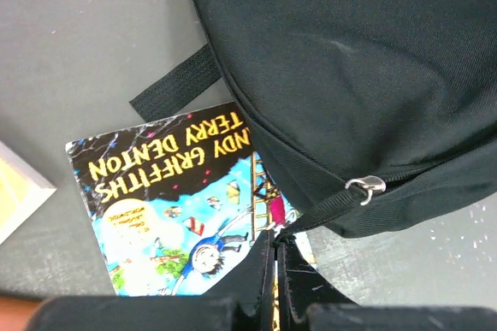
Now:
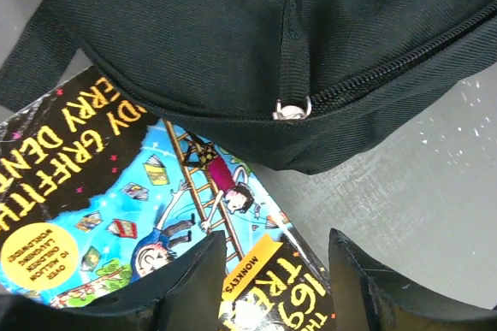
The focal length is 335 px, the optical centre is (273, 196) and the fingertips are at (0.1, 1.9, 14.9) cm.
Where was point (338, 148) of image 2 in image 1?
[375, 218]
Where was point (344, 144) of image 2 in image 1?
[380, 217]
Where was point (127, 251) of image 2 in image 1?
[191, 244]
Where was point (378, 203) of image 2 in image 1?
[384, 274]
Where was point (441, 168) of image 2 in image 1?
[440, 264]
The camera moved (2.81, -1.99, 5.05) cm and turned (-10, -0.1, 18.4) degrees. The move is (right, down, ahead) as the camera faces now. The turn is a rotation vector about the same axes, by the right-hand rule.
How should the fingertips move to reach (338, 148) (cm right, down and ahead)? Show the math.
Match in image 1: (375, 218)
Lens distortion: small
Corrected for the turn = (375, 218) rotated by (10, 0.1, -18.4) degrees = (369, 126)
Disparity in x = 369 - 338 = 31 px
Pixels from centre = 369 - 273 = 96 px
Depth = (focal length * move right - pixels from centre * move ahead) / disparity = (335 * 2.81 - 96 * 5.05) / 31 = (941.35 - 484.8) / 31 = 456.55 / 31 = 14.7 cm
Right of the camera = (x - centre x) * depth / focal length = (338 - 273) * 14.7 / 335 = 2.9 cm
Down from the camera = (y - centre y) * depth / focal length = (148 - 196) * 14.7 / 335 = -2.1 cm
From the fingertips = (right, down, depth) - fingertips = (2.9, -2.1, 14.7) - (0.1, 1.9, 14.9) = (2.8, -4.0, -0.2) cm
Between the fingers? no
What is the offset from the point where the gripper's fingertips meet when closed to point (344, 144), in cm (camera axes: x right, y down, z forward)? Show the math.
Match in image 1: (380, 217)
Lens distortion: small
Corrected for the turn = (380, 217) rotated by (10, 0.1, -18.4) degrees = (374, 124)
Disparity in x = 374 - 344 = 30 px
Pixels from centre = 374 - 273 = 101 px
Depth = (focal length * move right - pixels from centre * move ahead) / disparity = (335 * 2.81 - 101 * 5.05) / 30 = (941.35 - 510.05) / 30 = 431.3 / 30 = 14.4 cm
Right of the camera = (x - centre x) * depth / focal length = (344 - 273) * 14.4 / 335 = 3.1 cm
Down from the camera = (y - centre y) * depth / focal length = (144 - 196) * 14.4 / 335 = -2.2 cm
From the fingertips = (right, down, depth) - fingertips = (3.1, -2.2, 14.4) - (0.1, 1.9, 14.9) = (3.0, -4.1, -0.5) cm
Between the fingers? no
